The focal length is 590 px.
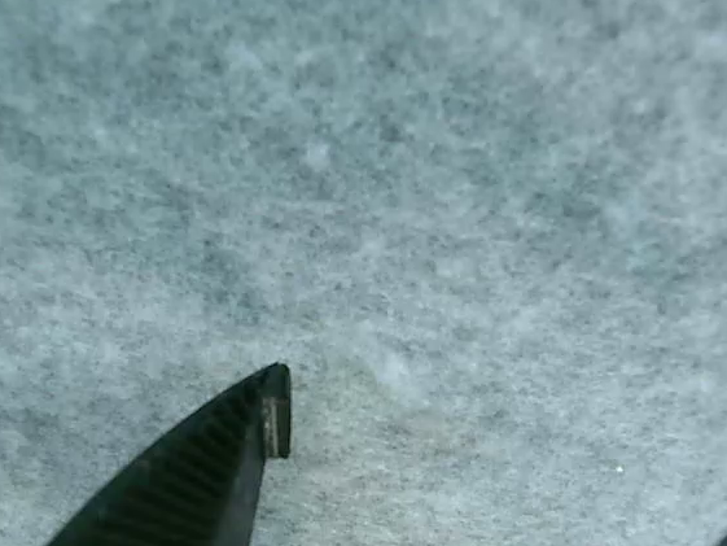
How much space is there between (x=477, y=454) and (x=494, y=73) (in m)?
0.095

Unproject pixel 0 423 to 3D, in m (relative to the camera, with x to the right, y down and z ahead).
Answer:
(-0.094, 0.039, 0.150)

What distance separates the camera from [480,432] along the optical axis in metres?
0.148

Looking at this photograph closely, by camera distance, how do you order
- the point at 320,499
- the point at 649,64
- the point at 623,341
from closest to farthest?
the point at 649,64 → the point at 623,341 → the point at 320,499

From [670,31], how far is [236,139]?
77mm

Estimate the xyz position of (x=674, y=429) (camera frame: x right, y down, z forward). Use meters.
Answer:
(0.076, 0.038, 0.145)

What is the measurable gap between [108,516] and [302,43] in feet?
0.261

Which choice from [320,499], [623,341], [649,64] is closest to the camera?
[649,64]

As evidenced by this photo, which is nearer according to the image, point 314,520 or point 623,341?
point 623,341

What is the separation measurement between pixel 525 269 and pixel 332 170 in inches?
1.77

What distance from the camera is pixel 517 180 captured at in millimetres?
113

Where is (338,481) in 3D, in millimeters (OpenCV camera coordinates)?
(-7, 56, 159)

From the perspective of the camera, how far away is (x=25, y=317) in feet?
0.433

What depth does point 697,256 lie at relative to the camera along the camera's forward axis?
12.1 centimetres

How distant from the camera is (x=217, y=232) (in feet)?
0.393

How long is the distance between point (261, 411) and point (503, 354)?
57 mm

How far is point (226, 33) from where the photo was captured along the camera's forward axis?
3.93 inches

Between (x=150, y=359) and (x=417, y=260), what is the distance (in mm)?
67

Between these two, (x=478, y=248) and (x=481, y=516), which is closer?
(x=478, y=248)

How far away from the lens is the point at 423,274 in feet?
0.407

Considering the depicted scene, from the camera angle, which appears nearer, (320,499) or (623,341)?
(623,341)

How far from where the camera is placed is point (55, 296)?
0.129 meters

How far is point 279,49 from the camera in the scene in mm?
101
